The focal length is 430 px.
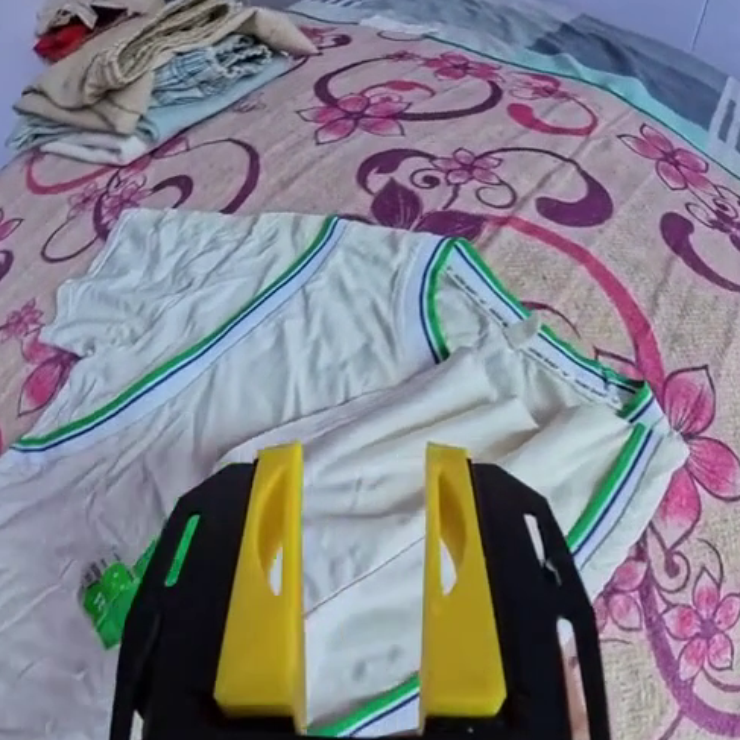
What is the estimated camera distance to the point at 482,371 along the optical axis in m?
0.291

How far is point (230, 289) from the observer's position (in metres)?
0.353

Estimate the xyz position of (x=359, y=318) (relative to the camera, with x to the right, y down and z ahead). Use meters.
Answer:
(-0.008, -0.039, 0.322)

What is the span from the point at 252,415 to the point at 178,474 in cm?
6.6

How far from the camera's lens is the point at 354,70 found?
1.897ft

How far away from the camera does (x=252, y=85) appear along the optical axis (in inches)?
21.97

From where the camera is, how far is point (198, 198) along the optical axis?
44.0 centimetres

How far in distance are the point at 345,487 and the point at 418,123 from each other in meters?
0.428

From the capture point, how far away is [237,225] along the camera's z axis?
0.402 metres

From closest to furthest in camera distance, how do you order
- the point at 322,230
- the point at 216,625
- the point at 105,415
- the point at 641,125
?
the point at 216,625
the point at 105,415
the point at 322,230
the point at 641,125

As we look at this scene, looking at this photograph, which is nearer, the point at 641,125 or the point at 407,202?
the point at 407,202

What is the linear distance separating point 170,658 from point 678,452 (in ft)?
1.001

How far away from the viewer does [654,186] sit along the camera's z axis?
407 mm

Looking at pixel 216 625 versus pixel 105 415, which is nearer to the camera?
pixel 216 625

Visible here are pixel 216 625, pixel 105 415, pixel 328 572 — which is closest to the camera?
pixel 216 625

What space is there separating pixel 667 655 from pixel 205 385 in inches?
14.32

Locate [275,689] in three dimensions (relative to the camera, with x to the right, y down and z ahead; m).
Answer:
(-0.015, 0.048, 0.052)

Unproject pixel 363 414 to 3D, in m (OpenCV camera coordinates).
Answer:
(-0.004, 0.028, 0.281)

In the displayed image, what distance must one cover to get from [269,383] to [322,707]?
0.214 m

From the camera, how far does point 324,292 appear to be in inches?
13.32

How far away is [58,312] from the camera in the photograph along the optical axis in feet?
1.209

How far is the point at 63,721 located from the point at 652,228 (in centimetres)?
64.4

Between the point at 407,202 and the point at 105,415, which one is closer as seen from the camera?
the point at 105,415
